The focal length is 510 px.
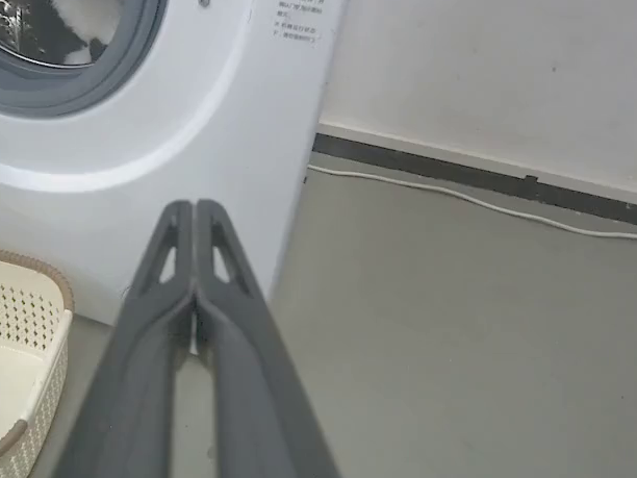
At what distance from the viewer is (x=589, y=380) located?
2.594 feet

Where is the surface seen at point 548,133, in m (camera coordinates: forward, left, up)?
(0.957, -0.376, 0.179)

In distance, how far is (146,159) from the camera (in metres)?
0.446

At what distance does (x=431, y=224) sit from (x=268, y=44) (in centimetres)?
65.2

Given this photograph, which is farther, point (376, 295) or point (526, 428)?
point (376, 295)

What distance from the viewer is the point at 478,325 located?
81.6 centimetres

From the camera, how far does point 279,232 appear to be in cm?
46.9

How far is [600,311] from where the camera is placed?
2.916 feet

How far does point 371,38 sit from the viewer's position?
0.865 metres

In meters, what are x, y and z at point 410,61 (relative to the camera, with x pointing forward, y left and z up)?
(0.889, -0.151, 0.295)

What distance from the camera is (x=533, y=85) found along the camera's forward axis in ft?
2.964

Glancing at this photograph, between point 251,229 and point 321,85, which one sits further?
point 251,229

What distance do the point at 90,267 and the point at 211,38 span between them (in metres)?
0.314

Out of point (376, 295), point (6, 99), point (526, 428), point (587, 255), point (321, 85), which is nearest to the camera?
point (321, 85)

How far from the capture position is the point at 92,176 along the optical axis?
1.538 ft

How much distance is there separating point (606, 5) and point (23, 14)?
32.40 inches

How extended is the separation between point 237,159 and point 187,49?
99mm

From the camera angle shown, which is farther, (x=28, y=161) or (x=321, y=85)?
(x=28, y=161)

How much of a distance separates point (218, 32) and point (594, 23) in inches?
26.93

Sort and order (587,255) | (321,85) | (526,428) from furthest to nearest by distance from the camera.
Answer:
(587,255) > (526,428) > (321,85)

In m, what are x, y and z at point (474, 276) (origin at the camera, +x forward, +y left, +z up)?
(0.886, -0.233, -0.056)

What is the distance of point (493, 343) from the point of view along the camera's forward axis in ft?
2.617

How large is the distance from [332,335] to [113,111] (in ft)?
1.462
